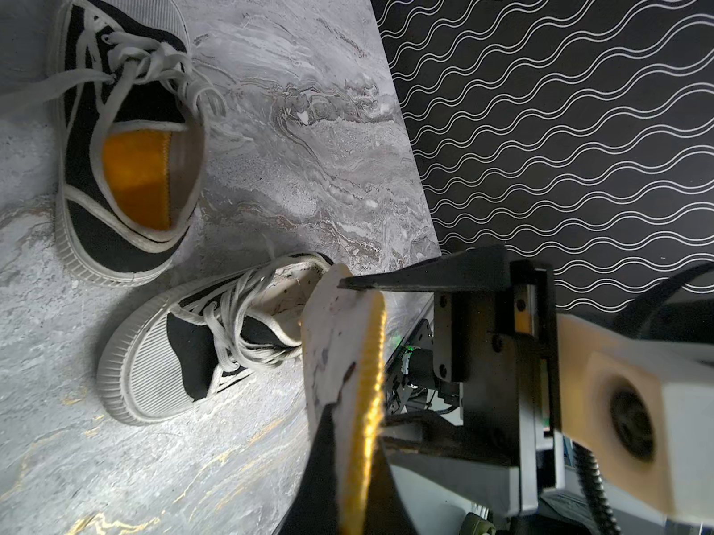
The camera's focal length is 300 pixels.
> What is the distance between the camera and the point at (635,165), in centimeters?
I'd say 47.8 centimeters.
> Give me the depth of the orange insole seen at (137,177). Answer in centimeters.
Around 23.1 centimeters.
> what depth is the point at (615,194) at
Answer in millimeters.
About 508 millimeters from the camera.
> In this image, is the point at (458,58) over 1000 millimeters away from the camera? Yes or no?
no
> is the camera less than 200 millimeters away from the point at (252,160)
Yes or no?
no
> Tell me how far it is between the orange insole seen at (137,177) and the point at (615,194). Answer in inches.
About 26.4 inches apart.
